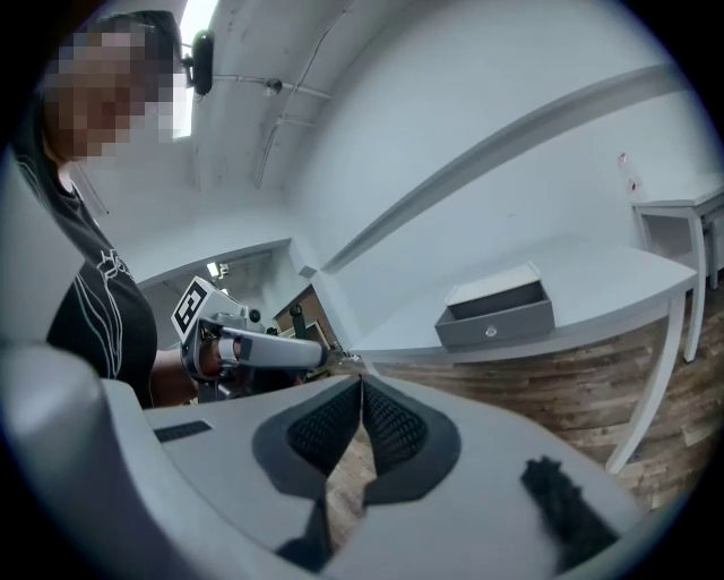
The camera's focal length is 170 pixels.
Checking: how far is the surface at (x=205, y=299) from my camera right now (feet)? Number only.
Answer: 0.5
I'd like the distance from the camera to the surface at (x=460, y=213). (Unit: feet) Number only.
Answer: 3.6
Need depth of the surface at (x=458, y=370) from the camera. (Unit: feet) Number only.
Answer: 4.0
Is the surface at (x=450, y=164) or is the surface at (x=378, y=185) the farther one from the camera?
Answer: surface at (x=378, y=185)
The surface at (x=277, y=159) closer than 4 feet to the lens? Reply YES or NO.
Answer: NO
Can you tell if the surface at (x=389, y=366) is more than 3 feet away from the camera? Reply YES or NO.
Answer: YES
